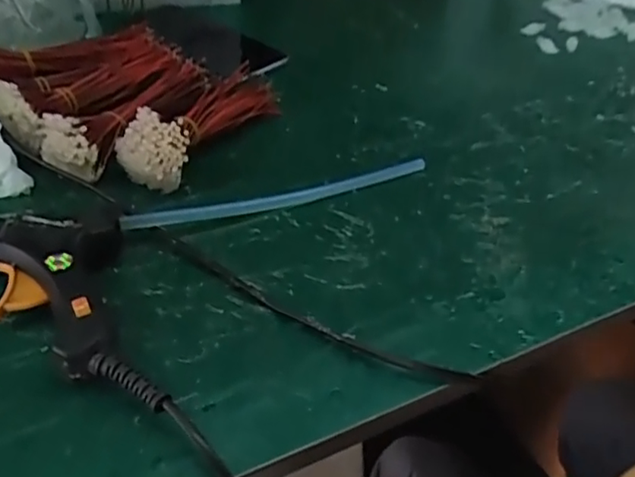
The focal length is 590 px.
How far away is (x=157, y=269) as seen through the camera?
318 millimetres

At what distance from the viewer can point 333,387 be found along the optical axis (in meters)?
0.27

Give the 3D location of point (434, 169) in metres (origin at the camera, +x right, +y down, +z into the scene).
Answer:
(0.081, -0.048, 0.412)

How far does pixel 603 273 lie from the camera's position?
34.6cm

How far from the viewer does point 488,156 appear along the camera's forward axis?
1.419 ft

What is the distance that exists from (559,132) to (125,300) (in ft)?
1.15

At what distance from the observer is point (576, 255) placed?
35.7cm

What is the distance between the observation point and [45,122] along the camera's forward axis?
0.35m

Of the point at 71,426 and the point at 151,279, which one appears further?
the point at 151,279

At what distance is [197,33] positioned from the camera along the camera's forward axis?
56.5 cm

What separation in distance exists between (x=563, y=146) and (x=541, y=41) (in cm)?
21.1

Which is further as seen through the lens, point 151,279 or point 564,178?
point 564,178

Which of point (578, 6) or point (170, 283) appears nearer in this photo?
point (170, 283)

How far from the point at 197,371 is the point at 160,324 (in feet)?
0.11

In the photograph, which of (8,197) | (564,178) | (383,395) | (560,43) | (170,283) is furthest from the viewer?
(560,43)

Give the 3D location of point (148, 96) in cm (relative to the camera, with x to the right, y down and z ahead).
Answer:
(-12.0, -10.1, 42.0)

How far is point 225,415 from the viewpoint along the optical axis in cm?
25.9

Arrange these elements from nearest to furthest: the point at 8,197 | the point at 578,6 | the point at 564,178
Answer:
the point at 8,197 → the point at 564,178 → the point at 578,6

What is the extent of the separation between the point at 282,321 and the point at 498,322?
113mm

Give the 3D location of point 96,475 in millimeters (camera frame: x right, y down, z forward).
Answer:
(-87, 93, 233)

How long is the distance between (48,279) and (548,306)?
0.26m

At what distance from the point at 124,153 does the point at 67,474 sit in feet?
0.64

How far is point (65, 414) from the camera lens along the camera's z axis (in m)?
0.25
